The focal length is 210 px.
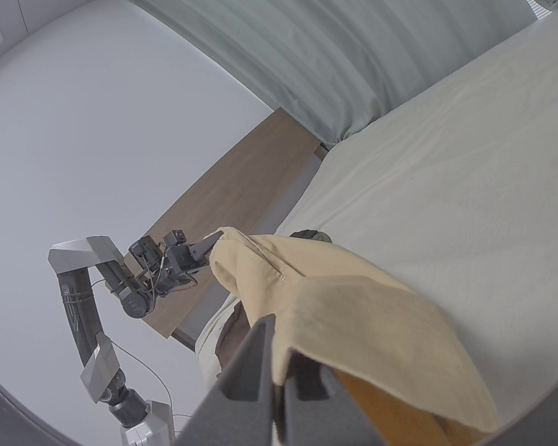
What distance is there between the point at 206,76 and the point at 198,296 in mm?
1415

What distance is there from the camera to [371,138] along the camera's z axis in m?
0.95

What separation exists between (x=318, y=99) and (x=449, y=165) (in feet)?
3.46

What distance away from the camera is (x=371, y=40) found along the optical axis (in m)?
0.78

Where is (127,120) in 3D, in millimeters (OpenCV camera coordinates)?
(-903, -593, 1021)

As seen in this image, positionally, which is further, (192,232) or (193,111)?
(193,111)

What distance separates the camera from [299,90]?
123.0cm

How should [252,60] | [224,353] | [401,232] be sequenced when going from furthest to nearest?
[252,60], [224,353], [401,232]

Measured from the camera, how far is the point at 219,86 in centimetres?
129.5

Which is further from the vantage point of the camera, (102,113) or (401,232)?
(102,113)

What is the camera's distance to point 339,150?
1242mm

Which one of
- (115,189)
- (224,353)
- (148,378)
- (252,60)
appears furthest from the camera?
(252,60)

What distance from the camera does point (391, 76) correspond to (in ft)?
2.86

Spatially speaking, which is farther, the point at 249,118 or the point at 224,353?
the point at 249,118

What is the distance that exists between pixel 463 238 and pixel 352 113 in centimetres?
113.5

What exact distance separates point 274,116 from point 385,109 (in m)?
0.71

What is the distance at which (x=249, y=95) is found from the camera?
54.17 inches

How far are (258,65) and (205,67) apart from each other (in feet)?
1.34

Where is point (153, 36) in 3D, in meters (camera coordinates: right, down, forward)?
(-0.970, -1.411, 1.128)

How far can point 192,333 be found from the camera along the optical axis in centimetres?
92.2

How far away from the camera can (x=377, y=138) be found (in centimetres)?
88.5

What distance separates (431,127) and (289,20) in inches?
38.08

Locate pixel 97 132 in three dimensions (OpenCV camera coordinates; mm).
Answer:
(-1055, -505, 938)
